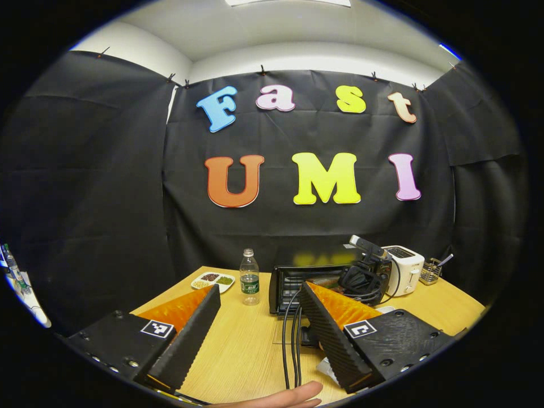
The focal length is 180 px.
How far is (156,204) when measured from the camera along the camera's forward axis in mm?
809

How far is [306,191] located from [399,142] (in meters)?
0.66

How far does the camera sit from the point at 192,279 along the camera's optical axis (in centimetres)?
64.0

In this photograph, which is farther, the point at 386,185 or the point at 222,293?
the point at 386,185

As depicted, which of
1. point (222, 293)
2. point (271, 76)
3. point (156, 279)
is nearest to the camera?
point (222, 293)

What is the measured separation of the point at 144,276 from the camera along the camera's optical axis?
683 millimetres

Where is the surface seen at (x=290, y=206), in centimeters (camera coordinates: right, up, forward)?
(9.0, -1.4, 88.0)

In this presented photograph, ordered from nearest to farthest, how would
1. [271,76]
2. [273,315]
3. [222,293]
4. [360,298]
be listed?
[360,298], [273,315], [222,293], [271,76]

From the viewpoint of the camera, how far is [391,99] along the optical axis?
789 millimetres

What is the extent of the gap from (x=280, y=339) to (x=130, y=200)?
0.87m

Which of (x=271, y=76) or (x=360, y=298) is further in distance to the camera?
(x=271, y=76)

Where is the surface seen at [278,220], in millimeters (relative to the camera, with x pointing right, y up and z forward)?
(32, -89, 876)

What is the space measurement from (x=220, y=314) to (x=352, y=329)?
0.52 metres

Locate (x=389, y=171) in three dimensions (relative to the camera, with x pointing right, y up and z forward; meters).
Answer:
(0.635, 0.201, 0.815)

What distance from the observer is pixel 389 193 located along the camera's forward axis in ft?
2.65

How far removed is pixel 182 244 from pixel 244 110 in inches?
36.96

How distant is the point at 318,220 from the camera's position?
2.822 feet

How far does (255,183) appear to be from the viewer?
2.957 ft

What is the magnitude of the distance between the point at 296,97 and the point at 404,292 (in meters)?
1.20

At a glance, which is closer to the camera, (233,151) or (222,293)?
(222,293)

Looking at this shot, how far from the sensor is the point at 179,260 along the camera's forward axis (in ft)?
2.94

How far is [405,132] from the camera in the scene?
78.0cm

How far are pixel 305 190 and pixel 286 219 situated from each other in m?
0.19
